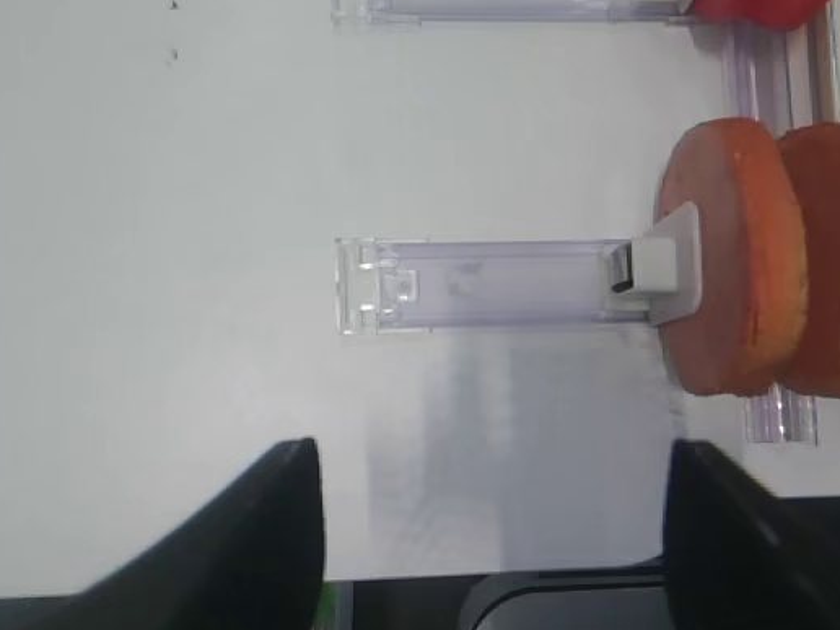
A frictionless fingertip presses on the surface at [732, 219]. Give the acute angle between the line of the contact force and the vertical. 89°
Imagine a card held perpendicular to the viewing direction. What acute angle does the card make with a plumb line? 86°
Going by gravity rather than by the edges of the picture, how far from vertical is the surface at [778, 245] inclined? 88°
